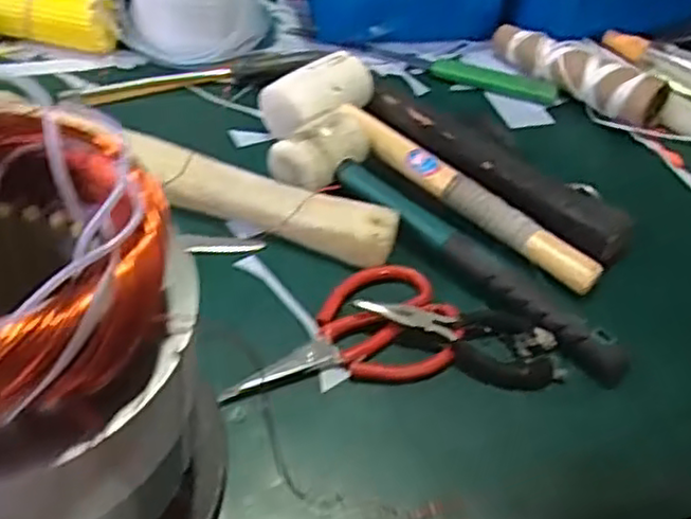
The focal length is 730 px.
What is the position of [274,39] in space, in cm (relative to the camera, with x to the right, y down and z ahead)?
(-7.0, -21.6, 71.6)

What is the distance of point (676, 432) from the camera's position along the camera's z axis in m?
0.44

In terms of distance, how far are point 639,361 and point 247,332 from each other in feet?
0.84

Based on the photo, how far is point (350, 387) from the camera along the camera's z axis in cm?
45.1

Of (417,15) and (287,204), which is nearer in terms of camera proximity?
(287,204)

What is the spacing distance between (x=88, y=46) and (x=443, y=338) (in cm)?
43.1

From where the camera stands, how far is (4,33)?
659 mm

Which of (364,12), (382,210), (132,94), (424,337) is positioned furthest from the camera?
(364,12)

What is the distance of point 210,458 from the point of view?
0.39 meters

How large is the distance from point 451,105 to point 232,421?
1.184ft

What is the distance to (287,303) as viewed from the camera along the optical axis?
487 millimetres

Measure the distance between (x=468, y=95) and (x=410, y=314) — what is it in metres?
0.29

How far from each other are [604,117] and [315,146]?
28.6 centimetres

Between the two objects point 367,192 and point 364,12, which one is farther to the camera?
point 364,12

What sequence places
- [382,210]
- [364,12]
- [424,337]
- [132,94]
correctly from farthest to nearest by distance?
1. [364,12]
2. [132,94]
3. [382,210]
4. [424,337]

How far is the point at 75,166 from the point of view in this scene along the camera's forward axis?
28.3 cm

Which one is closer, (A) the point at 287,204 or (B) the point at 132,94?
(A) the point at 287,204

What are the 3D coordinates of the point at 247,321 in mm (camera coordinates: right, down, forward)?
(-64, 40, 475)

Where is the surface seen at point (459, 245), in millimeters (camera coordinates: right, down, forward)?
(79, -10, 506)

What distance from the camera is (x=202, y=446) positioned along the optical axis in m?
0.40

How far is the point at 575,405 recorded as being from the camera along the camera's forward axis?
45.7 cm

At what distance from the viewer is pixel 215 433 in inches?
16.02

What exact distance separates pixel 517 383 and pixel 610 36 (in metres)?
0.43
